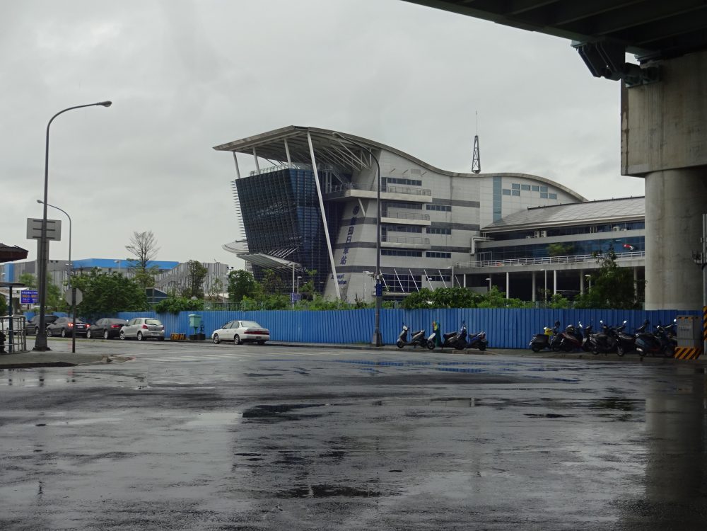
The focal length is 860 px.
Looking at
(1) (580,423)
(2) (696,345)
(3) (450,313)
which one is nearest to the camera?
(1) (580,423)

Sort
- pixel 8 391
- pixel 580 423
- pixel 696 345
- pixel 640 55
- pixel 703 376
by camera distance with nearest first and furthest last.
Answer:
pixel 580 423 < pixel 8 391 < pixel 703 376 < pixel 696 345 < pixel 640 55

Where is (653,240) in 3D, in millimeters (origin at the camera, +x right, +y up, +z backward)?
(12657, 1058, -36406)

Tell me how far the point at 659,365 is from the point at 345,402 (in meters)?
15.8

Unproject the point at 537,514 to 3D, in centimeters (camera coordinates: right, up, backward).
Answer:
(131, -176, -612)

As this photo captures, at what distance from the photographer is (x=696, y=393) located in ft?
52.4

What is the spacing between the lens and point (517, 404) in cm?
1394

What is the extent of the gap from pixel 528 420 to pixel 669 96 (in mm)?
27611

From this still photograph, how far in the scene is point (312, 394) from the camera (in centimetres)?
1581

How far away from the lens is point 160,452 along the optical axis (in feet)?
29.3

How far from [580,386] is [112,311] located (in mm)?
60660

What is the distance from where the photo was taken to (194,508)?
630 cm

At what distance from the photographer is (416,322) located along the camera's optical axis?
1804 inches

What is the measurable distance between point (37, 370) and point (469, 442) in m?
17.2

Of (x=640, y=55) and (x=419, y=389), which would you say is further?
(x=640, y=55)

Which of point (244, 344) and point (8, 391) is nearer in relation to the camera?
point (8, 391)

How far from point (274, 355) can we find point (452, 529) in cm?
2799

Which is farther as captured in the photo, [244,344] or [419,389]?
[244,344]

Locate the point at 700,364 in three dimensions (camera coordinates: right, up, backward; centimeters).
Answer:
(1118, -318, -2783)

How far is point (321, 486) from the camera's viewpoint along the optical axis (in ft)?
23.5

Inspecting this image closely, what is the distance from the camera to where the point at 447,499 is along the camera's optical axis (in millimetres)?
6617

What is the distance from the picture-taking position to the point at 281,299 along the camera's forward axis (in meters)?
63.2

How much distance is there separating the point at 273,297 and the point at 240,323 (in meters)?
24.7
